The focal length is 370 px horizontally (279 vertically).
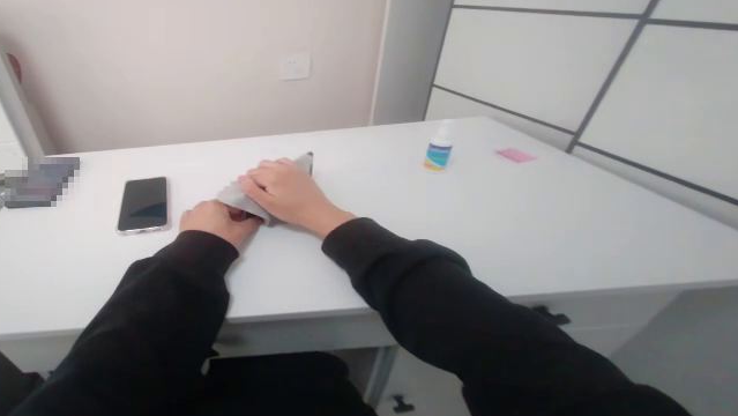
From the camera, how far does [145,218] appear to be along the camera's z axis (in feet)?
1.51

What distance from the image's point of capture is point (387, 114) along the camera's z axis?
3.756ft

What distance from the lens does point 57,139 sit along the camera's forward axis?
0.80 m

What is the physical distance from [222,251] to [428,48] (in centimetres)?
85.2

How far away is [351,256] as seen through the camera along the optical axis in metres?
0.42

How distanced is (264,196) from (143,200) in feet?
0.66

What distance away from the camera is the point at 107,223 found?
17.39 inches

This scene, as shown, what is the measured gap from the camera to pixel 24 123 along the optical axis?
24.73 inches

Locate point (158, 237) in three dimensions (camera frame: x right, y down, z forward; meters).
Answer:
(-0.254, 0.064, 0.445)

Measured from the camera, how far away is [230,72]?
0.91 m

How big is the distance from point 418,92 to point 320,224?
2.438 ft

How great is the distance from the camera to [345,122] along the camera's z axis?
121.9 cm

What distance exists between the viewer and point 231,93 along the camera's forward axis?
96.5cm

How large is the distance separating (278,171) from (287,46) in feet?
2.30

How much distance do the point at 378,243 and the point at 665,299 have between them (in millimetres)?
366

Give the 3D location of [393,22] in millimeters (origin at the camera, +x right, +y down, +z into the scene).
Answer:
(88, -612, 934)

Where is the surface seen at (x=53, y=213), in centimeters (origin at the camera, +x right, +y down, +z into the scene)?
(-44.1, 3.6, 44.3)
